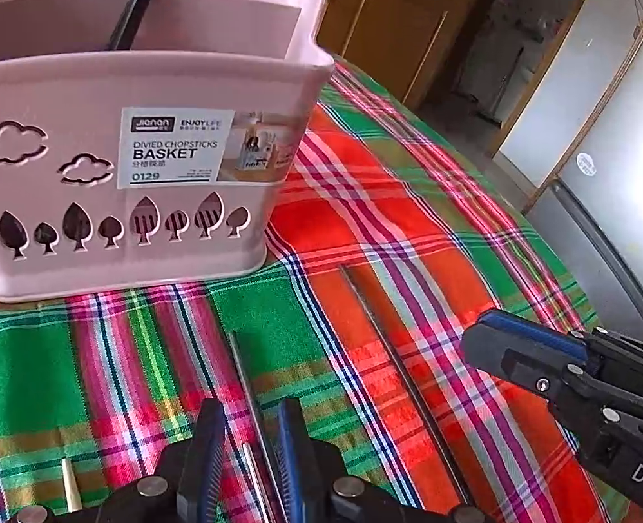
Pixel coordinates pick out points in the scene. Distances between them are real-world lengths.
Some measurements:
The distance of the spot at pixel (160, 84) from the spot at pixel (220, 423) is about 103 mm.
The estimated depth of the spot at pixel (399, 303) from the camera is 219 mm.
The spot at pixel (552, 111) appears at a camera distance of 2263 mm.
